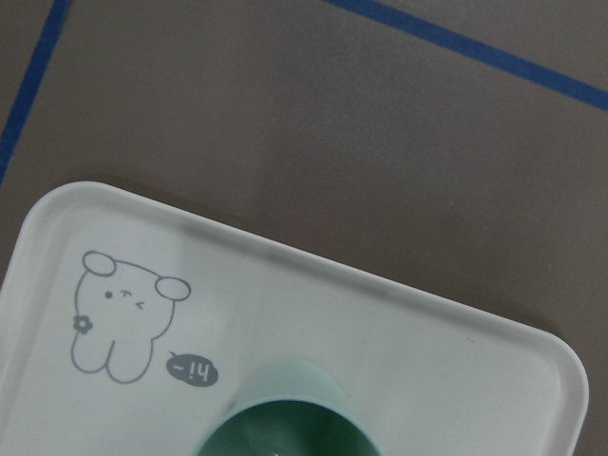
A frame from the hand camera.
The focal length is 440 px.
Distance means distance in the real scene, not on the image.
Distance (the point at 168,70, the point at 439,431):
247 mm
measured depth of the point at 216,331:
236 mm
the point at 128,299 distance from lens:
234 mm
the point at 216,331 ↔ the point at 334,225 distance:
86 mm
